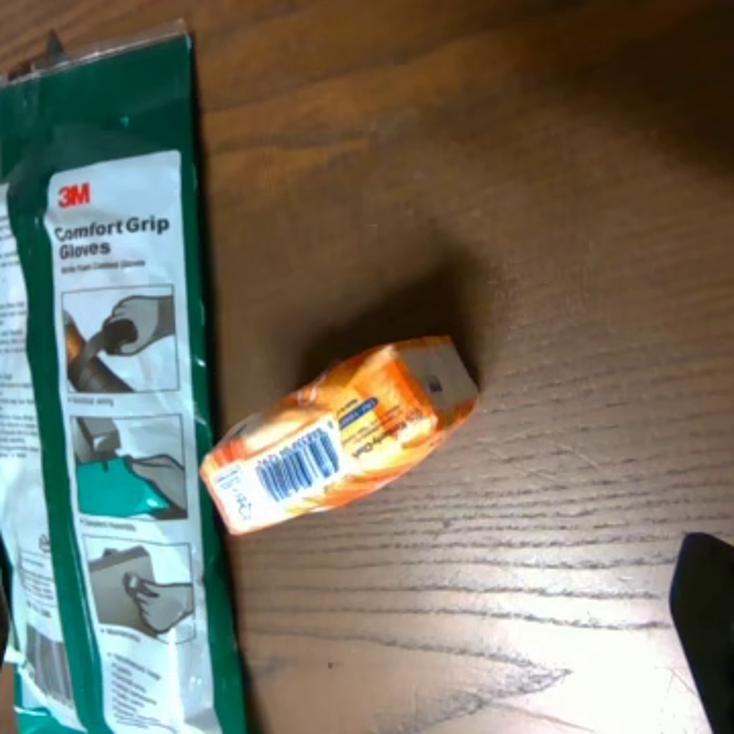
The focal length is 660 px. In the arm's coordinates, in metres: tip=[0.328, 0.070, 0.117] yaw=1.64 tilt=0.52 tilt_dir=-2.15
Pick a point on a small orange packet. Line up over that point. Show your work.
Small orange packet: pixel (317, 451)
Where the gripper would land: (492, 430)
Offset right in the image ≈ -0.036 m
Offset up in the image ≈ 0.001 m
Image right, in the arm's axes = (cos(yaw), sin(yaw)) = (cos(1.64), sin(1.64)) = (-0.069, 0.998)
Image up, in the arm's axes = (-sin(yaw), cos(yaw)) = (-0.998, -0.069)
Move = offset right × image right + offset up × image up = -0.036 × (-0.069, 0.998) + 0.001 × (-0.998, -0.069) = (0.001, -0.036) m
Target = tip + move = (0.328, 0.070) + (0.001, -0.036) = (0.329, 0.034) m
Length of the move = √(0.001² + (-0.036)²) = 0.036 m
Lined up to begin with (within 0.02 m)? 0.036 ≥ 0.02, so no
